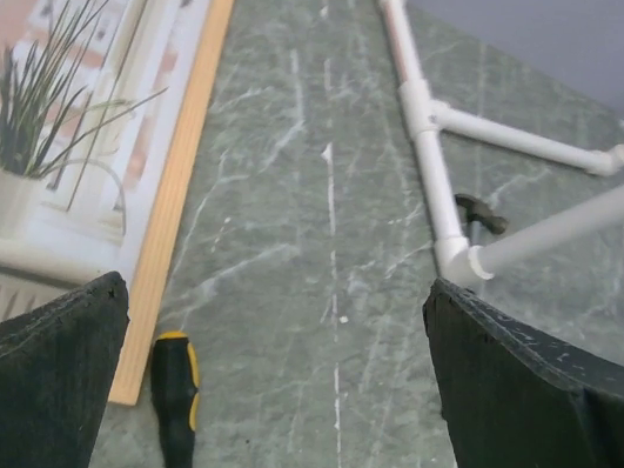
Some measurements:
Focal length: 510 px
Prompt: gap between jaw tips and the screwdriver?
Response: 196 millimetres from the fingertips.

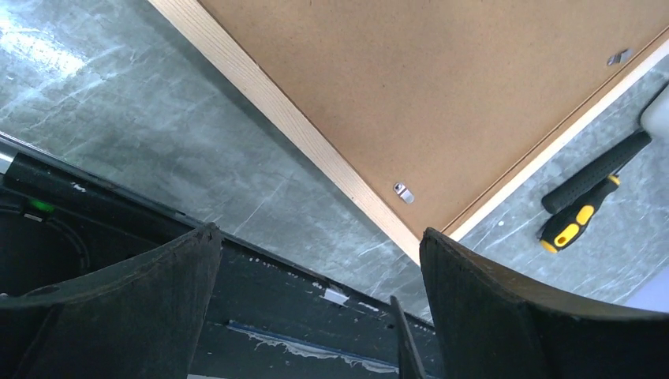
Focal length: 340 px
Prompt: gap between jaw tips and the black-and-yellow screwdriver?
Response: 327 millimetres from the fingertips.

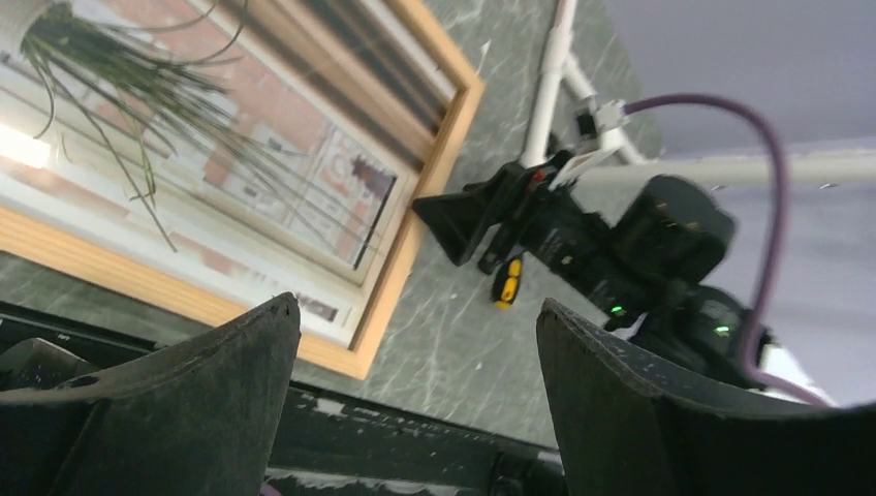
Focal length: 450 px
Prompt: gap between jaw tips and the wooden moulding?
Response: 246 millimetres from the fingertips.

